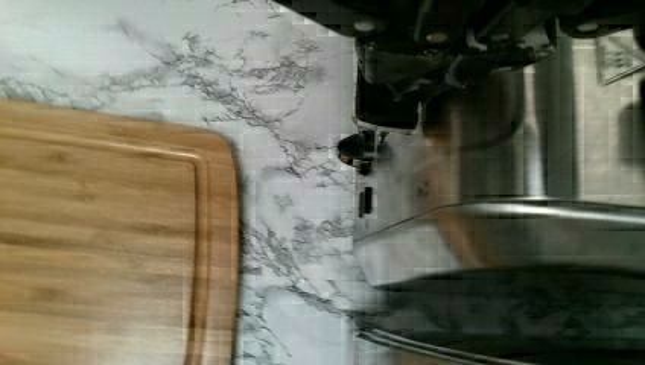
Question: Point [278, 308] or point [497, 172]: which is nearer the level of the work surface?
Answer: point [278, 308]

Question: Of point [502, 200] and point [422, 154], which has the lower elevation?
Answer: point [422, 154]

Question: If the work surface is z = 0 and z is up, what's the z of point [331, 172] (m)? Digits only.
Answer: 0.000

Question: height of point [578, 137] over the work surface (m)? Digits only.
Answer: 0.187

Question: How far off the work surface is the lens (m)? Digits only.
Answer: 0.321

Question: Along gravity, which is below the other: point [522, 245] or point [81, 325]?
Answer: point [81, 325]

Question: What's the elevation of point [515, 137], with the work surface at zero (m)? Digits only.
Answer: 0.179

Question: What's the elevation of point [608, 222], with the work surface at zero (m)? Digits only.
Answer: 0.185

